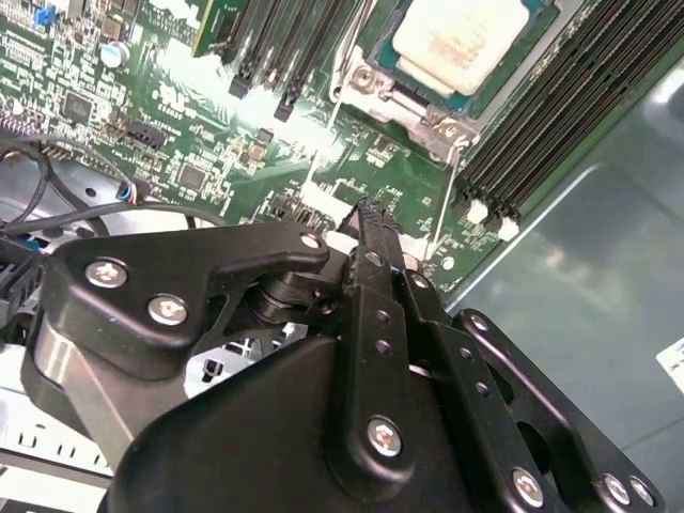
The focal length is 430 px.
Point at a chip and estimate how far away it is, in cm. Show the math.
Location: (77, 107)
Endpoints: (63, 103), (89, 113)
Size in the image = sqrt((89 - 63)^2 + (113 - 103)^2) = 28 px
True size: about 1.2 cm
Depth = focal length * true size / size in the image = 430 * 1.2 / 28 = 18.4 cm
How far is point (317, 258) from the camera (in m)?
0.112
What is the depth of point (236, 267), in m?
0.090
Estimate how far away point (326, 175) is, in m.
0.214
